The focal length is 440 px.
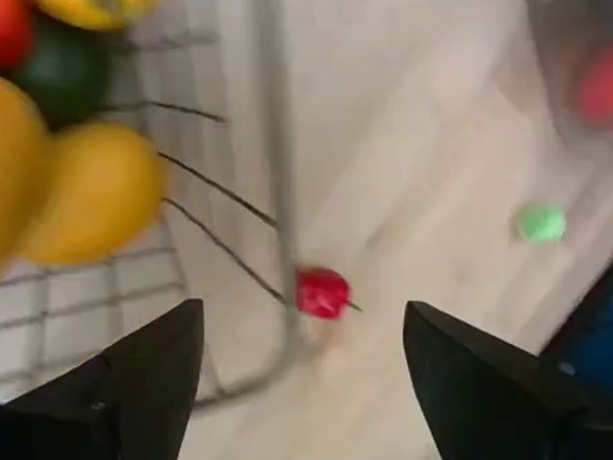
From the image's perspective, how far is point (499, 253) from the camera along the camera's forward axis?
1.173 ft

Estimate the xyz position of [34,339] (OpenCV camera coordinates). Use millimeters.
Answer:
(-150, 61, 229)

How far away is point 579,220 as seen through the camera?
383 mm

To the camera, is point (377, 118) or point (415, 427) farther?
point (415, 427)

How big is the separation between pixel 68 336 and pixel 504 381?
0.238 m

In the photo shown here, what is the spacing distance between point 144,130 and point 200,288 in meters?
0.098

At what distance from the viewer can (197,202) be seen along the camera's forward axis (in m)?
0.241

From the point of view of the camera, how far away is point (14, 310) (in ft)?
0.716

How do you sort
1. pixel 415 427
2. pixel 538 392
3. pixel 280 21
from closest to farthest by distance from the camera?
1. pixel 538 392
2. pixel 280 21
3. pixel 415 427

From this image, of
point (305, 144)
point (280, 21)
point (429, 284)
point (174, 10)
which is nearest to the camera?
point (174, 10)

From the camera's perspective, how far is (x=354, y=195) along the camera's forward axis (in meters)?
0.282

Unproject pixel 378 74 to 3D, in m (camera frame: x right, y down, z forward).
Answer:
(0.040, -0.089, 0.259)

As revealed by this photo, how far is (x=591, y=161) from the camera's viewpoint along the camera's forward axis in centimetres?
36.2

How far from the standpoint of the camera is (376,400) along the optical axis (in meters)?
0.366

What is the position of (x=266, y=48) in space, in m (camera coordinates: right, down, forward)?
(-0.021, -0.093, 0.227)

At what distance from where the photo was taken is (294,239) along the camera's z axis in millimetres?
275

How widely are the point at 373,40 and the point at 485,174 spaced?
0.426 ft

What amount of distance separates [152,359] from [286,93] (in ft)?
0.647

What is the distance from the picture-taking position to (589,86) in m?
0.306

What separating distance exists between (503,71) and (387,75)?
0.283 feet

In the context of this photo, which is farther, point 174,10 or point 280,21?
point 280,21

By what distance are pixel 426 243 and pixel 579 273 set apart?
17.9 cm
